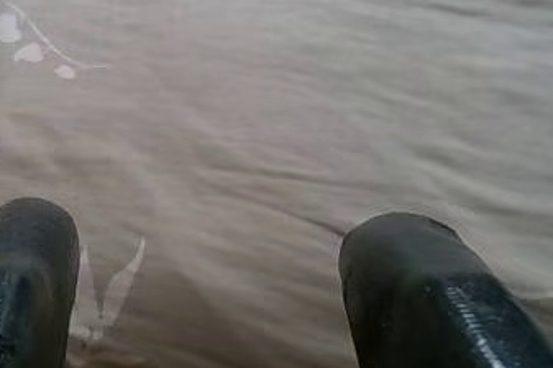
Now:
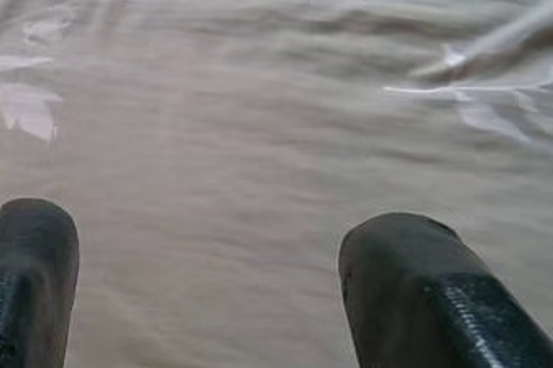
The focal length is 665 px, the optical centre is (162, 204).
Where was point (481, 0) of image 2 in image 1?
out of view
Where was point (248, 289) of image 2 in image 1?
[312, 110]
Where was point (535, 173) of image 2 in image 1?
out of view
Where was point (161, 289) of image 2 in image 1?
[234, 107]
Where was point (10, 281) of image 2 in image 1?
on the gripper
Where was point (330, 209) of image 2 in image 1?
[387, 49]
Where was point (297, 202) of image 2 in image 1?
[357, 42]
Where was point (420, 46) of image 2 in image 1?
out of view
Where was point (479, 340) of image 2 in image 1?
on the gripper
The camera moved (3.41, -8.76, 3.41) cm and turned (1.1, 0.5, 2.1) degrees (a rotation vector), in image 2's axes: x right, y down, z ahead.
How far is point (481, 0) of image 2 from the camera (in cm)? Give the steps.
Match in image 1: out of view, so can't triangulate
Estimated depth: about 40.3 cm
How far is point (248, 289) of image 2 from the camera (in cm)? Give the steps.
Match in image 1: (312, 110)
Lens distortion: small
With the camera's turn undone = (312, 110) rotated by (-1.1, -0.5, -2.1) degrees = (302, 118)
Shift in y = 118 - 289 = -171 px
Pixels from centre = 118 - 204 = -86 px
Depth = (focal length * move down - pixels from centre * move ahead) / shift = (665 * (-8.76) - (-86) * 3.41) / (-171) = (-5825.4 - (-293.26)) / (-171) = -5532.14 / (-171) = 32.4 cm
